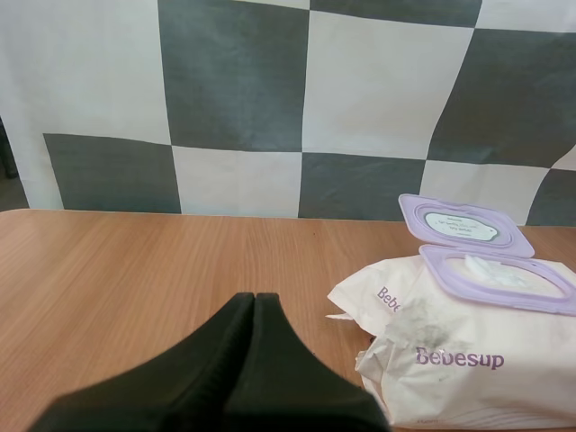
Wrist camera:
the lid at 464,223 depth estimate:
0.310 m.
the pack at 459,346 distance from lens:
0.210 m.
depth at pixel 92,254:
0.366 m.
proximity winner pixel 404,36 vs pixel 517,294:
Pixel 517,294.
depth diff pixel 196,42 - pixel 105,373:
0.108 m.
